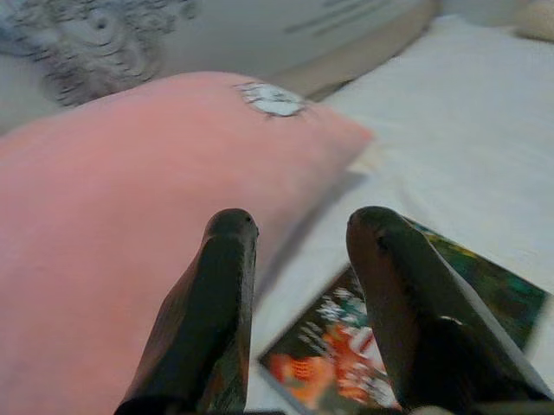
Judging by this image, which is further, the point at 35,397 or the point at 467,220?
the point at 467,220

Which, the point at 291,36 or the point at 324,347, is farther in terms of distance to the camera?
the point at 291,36

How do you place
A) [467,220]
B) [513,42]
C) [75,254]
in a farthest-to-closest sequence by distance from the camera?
[513,42] > [467,220] > [75,254]

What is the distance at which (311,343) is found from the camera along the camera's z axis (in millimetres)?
263

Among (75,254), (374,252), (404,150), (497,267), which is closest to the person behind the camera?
(374,252)

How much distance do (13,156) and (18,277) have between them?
0.333 feet

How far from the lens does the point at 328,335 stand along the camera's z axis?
0.267 meters

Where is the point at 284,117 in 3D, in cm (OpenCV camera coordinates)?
(0.7, -8.2, 32.9)

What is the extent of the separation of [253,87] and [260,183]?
0.396 feet

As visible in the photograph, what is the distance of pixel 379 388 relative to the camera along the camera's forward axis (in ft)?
0.781

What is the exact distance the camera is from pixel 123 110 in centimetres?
28.8

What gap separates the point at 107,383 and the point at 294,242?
21.6cm

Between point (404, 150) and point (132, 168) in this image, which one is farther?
point (404, 150)

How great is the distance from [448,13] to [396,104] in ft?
2.163

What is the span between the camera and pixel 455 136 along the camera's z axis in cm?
51.0

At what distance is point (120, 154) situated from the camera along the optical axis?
257 mm

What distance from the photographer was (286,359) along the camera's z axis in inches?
10.14

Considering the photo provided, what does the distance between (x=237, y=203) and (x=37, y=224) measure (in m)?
0.127

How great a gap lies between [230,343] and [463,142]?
52.3cm

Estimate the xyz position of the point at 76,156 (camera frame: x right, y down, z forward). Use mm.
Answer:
(-143, -34, 252)

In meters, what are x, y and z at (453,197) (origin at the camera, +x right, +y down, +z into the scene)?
(0.202, -0.008, 0.402)

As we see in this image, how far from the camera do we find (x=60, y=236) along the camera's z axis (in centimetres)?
21.3

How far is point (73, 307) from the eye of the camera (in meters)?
0.192
